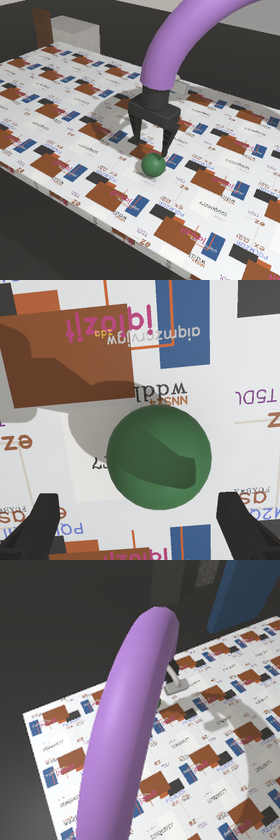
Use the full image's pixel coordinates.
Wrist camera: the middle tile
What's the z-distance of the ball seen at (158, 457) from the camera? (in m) around 0.140 m
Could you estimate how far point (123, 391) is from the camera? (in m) around 0.184 m
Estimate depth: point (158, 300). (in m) around 0.167 m
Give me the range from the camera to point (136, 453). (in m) around 0.143 m
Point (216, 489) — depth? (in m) around 0.210 m
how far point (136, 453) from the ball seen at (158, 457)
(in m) around 0.011 m
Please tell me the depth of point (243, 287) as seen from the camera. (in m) around 0.167 m
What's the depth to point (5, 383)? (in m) around 0.180 m
